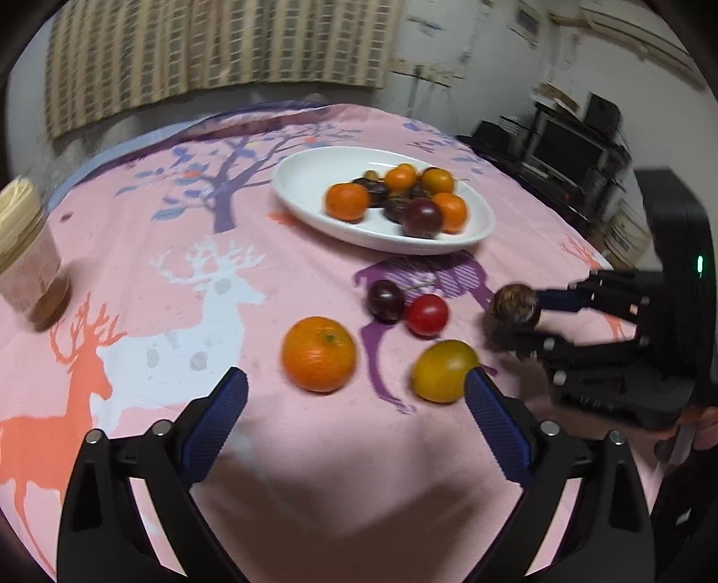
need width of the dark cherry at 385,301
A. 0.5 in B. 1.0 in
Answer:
B
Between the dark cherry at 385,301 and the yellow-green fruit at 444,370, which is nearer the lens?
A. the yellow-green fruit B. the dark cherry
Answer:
A
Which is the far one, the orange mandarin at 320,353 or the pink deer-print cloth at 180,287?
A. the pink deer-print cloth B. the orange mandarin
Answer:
A
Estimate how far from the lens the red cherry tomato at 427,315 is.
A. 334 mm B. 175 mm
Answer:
B
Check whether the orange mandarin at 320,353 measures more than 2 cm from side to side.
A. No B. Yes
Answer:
B
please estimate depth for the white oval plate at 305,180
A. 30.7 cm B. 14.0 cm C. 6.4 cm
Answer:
A
